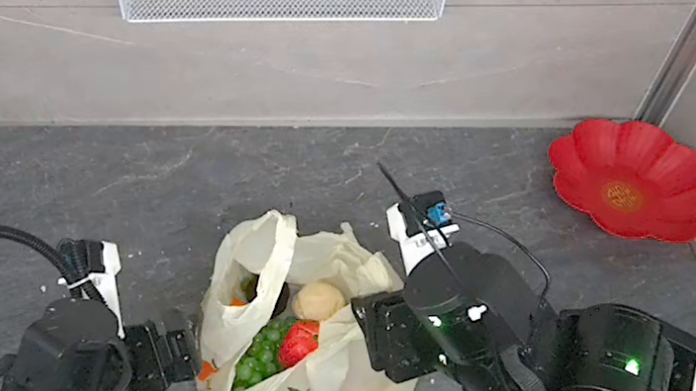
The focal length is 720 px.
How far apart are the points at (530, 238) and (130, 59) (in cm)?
68.3
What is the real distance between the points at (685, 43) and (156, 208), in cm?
85.9
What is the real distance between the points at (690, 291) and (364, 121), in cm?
55.5
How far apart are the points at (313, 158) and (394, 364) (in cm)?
64.5
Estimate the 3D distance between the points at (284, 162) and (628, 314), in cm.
76.6
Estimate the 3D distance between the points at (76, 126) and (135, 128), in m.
0.107
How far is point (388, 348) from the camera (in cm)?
57.2
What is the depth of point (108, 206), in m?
1.122
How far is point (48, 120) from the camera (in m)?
1.254
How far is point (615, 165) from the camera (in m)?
1.177
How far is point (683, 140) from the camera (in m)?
1.170
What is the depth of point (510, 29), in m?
1.112
